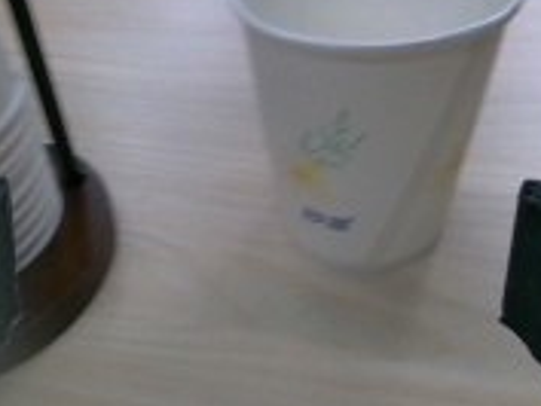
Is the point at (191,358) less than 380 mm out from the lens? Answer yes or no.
Yes.
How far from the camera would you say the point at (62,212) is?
211 mm.
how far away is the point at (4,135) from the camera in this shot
173 mm.
